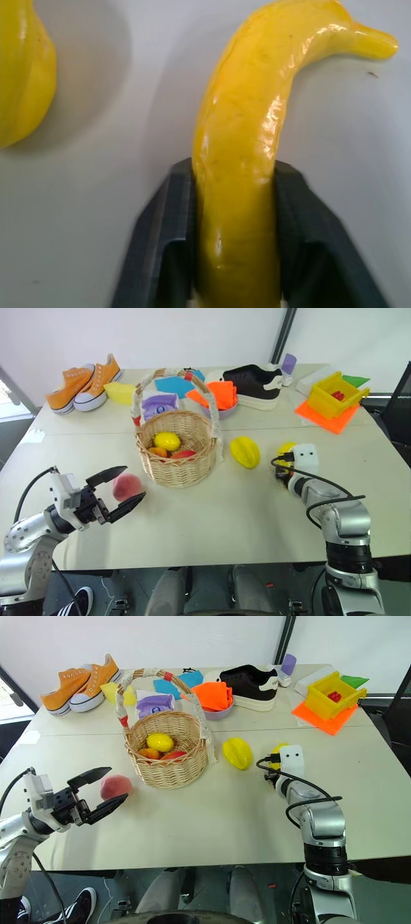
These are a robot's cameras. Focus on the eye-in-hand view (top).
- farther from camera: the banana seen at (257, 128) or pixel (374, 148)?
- I'd go with pixel (374, 148).
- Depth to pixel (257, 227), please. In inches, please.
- The depth is 2.6 in.
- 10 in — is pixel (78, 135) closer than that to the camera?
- Yep.
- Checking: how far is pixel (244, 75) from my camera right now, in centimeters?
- Depth: 7.7 cm.
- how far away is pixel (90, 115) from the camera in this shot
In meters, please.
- 0.110 m.
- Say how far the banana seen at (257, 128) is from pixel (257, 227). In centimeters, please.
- Somewhere around 2.7 cm.
